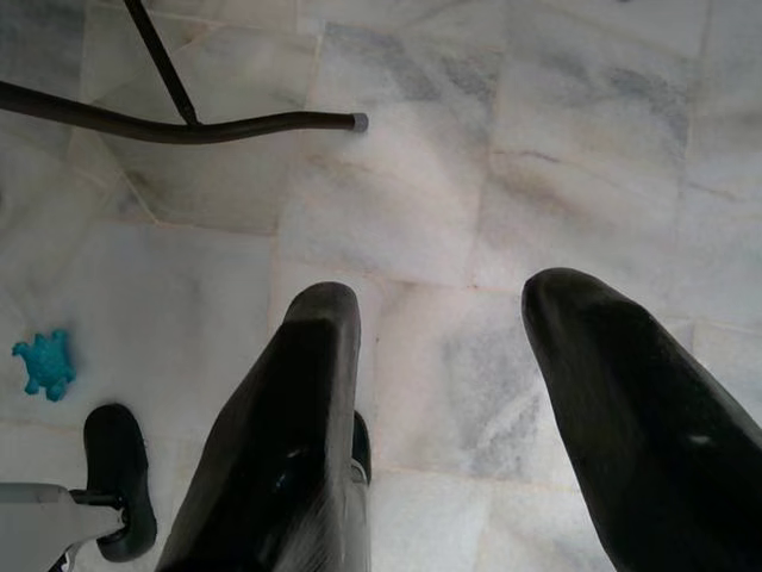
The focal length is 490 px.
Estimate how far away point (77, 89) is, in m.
0.69
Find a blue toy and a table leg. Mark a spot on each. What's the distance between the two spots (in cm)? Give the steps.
Blue toy: at (45, 362), depth ~ 62.6 cm
Table leg: at (179, 130), depth ~ 51.9 cm
Difference in the image plane ~ 34.7 cm
Depth difference = 62.6 - 51.9 = 10.7 cm
Distance = sqrt(difference in the image plane**2 + depth difference**2) = sqrt(34.7**2 + 10.7**2) = 36.3 cm
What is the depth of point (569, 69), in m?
0.71
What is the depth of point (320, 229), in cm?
67.5
